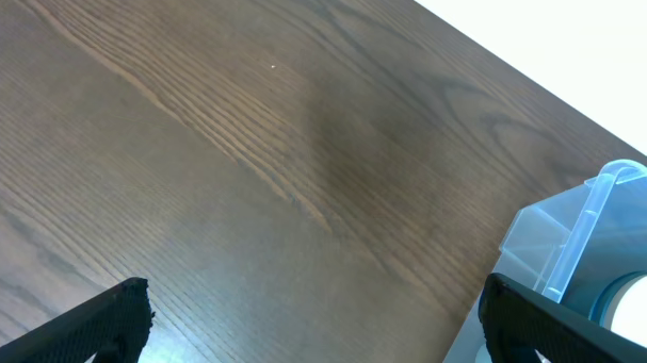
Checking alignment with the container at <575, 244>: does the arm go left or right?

Right.

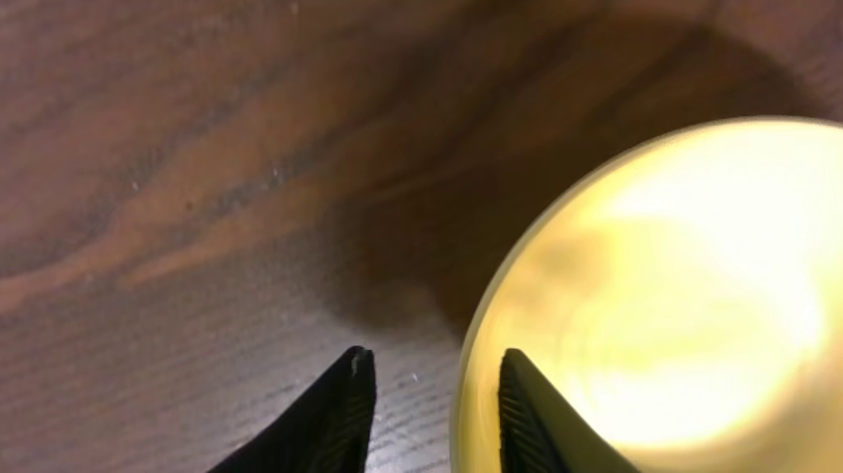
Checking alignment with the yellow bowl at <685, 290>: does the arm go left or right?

Right.

